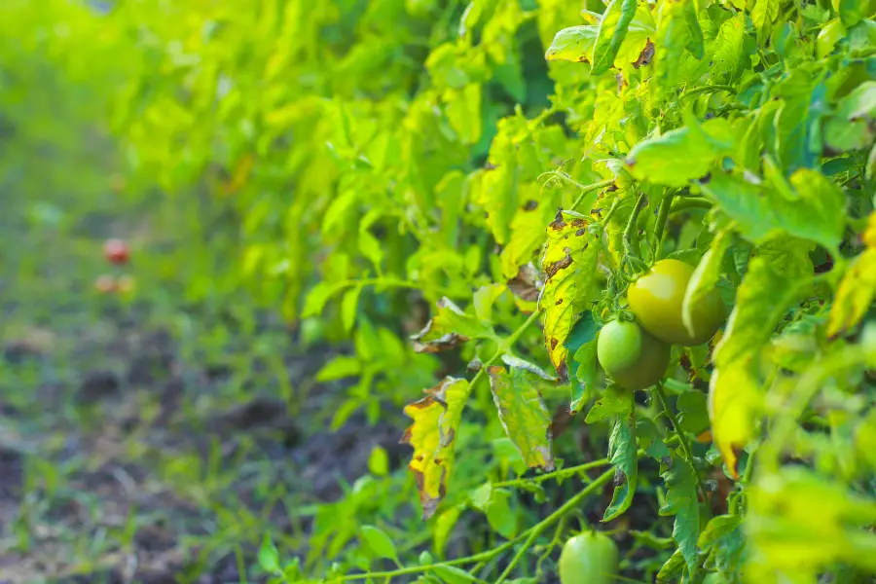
**Question:** Estimate the true distance between the diseased leaf with spots at <744, 356> and the green stem at <679, 434>.
**Answer:** 21.3 centimeters.

**Question:** Is the green stem at <679, 434> nearer the camera than the diseased leaf with spots at <744, 356>, or is it the reverse?
**Answer:** The diseased leaf with spots.

**Question:** How wide is the brown spotted leaf at <565, 281>, for grasping purposes?
**Answer:** 3.3 centimeters.

**Question:** Width of the green tomato at <669, 302> please.
**Answer:** 5.9 centimeters.

